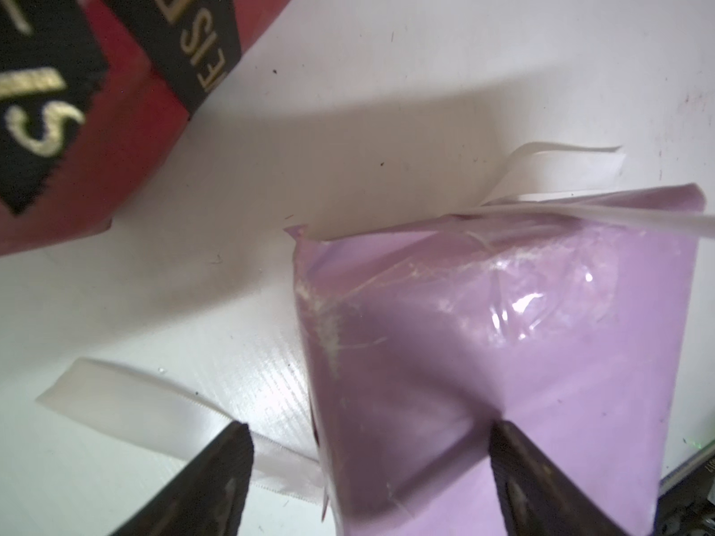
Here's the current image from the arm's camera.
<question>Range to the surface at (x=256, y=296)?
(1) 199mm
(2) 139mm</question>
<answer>2</answer>
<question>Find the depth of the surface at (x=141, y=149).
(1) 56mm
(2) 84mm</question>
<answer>2</answer>
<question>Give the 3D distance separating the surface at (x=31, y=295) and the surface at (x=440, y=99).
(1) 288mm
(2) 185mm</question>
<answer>2</answer>
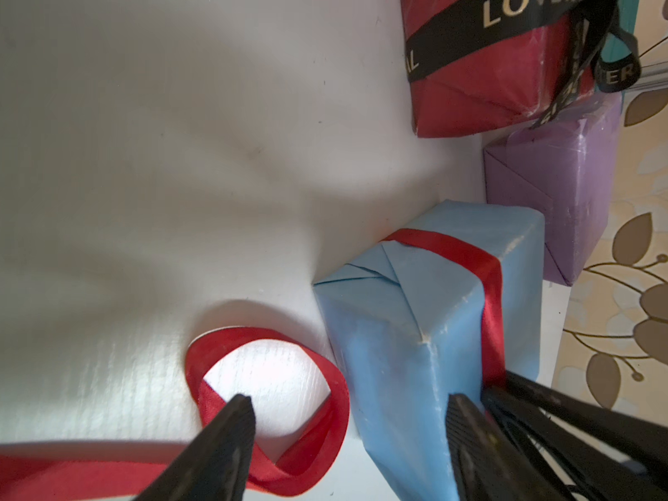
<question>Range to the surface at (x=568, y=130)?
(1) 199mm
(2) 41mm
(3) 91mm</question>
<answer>1</answer>
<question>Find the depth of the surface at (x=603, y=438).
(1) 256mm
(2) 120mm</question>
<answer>2</answer>
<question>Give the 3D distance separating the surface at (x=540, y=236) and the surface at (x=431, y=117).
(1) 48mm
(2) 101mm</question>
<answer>2</answer>
